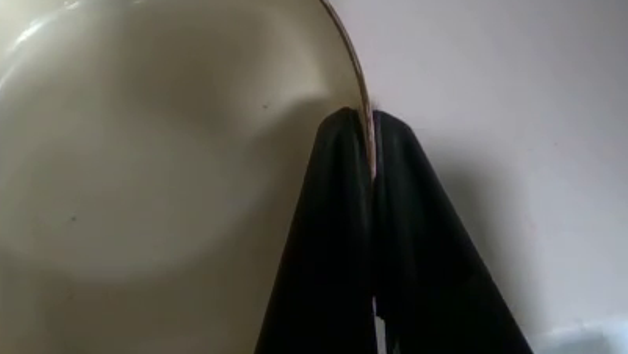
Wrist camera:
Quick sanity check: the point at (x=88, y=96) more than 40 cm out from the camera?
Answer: Nope.
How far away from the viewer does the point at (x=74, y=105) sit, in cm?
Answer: Around 16.1 cm.
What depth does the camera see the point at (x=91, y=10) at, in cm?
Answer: I'd estimate 15.9 cm.
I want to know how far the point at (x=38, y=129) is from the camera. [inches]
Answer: The camera is 6.3 in from the point at (x=38, y=129).
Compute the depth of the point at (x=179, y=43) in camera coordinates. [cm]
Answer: Roughly 15.7 cm.
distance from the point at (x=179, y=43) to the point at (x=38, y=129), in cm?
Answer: That's roughly 5.1 cm.
